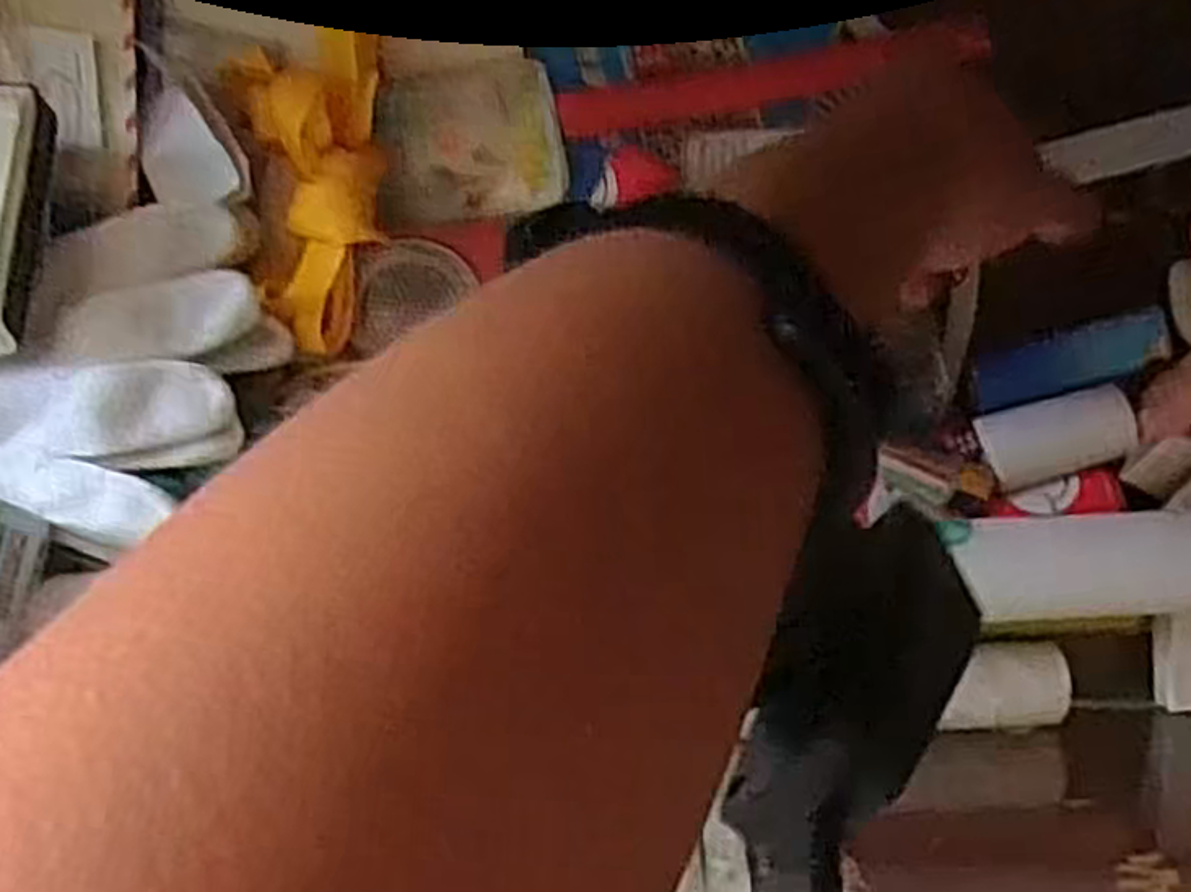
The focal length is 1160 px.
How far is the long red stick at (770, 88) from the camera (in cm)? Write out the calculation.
Opposite edges: (560, 120), (988, 41)
True span ~ 17.1 cm
Apparent span = sqrt((988 - 560)**2 + (120 - 41)**2) = 435 px
Depth = focal length * true span / apparent span = 1160 * 17.1 / 435 = 45.6 cm
